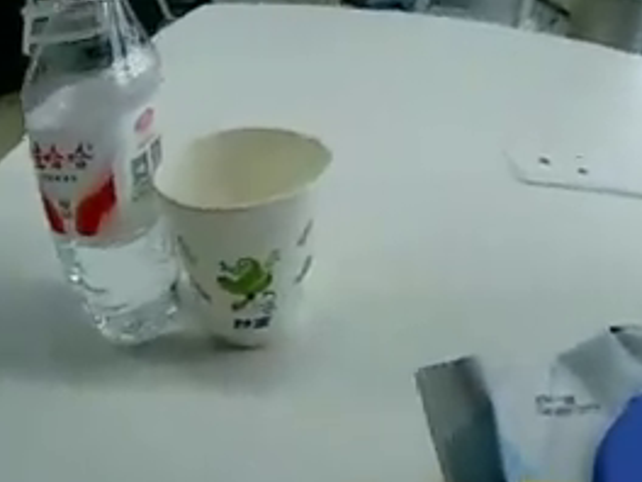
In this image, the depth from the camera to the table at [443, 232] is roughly 31cm.
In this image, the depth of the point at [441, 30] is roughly 76cm.
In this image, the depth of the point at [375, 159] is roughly 39cm.
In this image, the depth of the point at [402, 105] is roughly 48cm.
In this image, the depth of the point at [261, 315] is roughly 22cm.
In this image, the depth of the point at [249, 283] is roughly 21cm.
